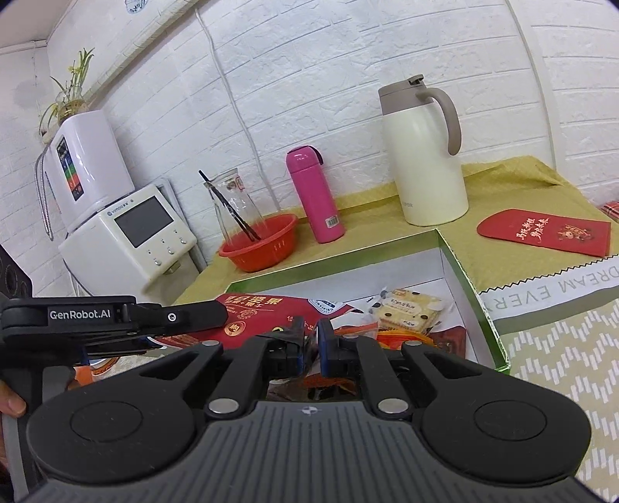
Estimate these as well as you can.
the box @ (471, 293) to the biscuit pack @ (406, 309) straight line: 9.0 centimetres
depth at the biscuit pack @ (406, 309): 27.8 centimetres
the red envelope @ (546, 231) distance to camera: 30.4 centimetres
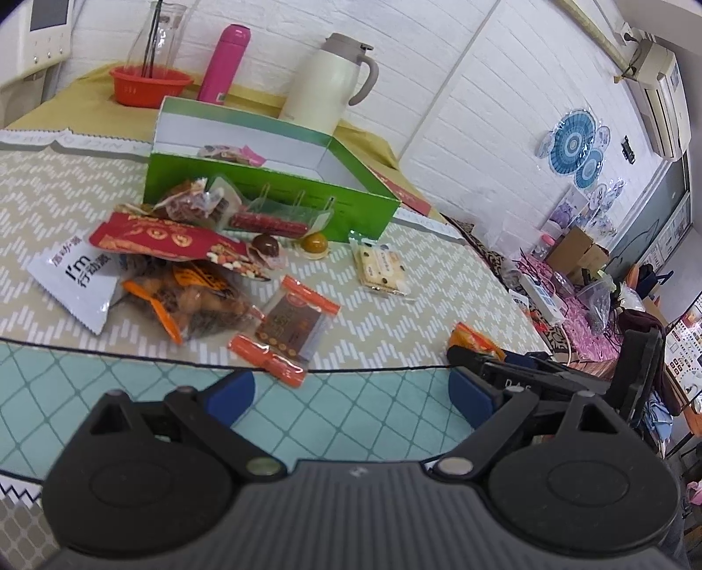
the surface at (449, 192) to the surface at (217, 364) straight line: 98.7 centimetres
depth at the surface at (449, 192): 101.7 centimetres
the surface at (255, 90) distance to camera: 60.9 centimetres
